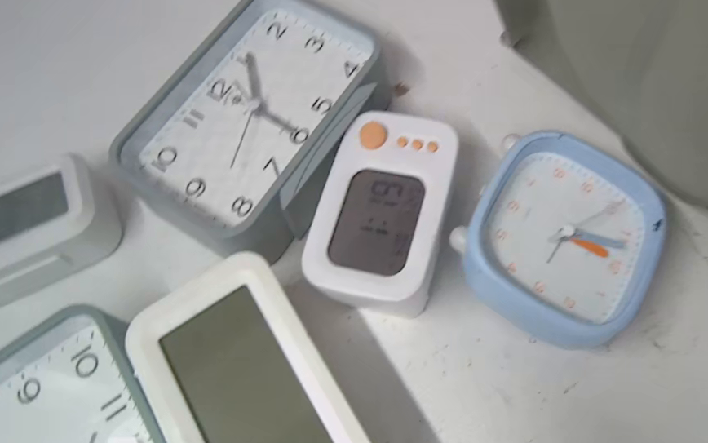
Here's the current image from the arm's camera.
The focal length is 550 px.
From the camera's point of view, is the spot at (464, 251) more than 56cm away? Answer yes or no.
No
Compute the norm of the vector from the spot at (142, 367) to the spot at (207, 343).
2.9cm
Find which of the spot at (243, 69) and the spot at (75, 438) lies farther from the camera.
The spot at (243, 69)
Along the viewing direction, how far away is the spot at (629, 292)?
26.7cm
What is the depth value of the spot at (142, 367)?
24.8cm
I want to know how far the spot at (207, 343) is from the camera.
25.3cm
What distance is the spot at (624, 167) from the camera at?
28.5cm
